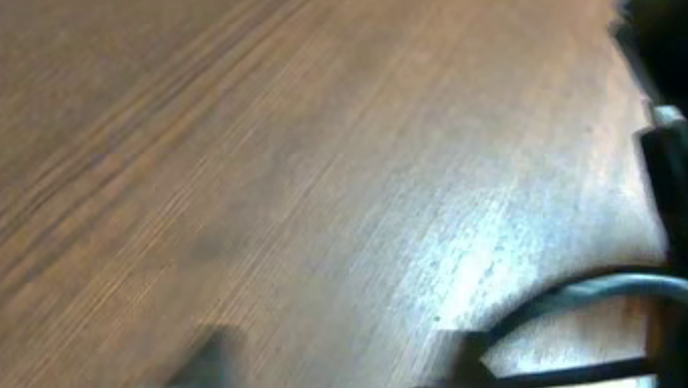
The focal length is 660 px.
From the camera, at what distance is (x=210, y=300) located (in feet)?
1.023

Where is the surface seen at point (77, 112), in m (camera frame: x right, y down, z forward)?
(-0.131, -0.041, 0.322)

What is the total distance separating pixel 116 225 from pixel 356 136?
0.150m

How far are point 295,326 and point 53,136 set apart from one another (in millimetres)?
147

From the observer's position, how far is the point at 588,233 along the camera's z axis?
0.444 m

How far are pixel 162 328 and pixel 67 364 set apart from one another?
0.133 ft

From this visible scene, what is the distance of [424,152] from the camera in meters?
0.411

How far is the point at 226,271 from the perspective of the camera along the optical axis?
0.321m

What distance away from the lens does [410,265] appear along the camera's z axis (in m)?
0.369

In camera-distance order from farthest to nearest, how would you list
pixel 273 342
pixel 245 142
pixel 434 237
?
pixel 434 237, pixel 245 142, pixel 273 342

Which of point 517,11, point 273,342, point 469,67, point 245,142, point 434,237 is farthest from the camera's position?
point 517,11

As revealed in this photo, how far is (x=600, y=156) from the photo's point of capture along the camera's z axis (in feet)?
1.594

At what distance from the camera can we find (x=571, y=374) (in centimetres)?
38.6

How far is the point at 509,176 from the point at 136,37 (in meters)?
0.249

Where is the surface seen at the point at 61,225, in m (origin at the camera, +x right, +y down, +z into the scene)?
(-0.126, 0.014, 0.296)

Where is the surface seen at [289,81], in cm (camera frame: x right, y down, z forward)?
(-3.2, -6.7, 38.8)

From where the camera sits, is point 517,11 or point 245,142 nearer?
point 245,142

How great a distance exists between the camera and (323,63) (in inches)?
16.01

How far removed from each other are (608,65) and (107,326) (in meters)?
0.449

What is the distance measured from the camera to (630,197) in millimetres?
481

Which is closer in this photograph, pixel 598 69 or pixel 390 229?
pixel 390 229

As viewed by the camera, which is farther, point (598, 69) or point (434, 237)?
point (598, 69)

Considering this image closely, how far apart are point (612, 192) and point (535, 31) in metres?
0.146
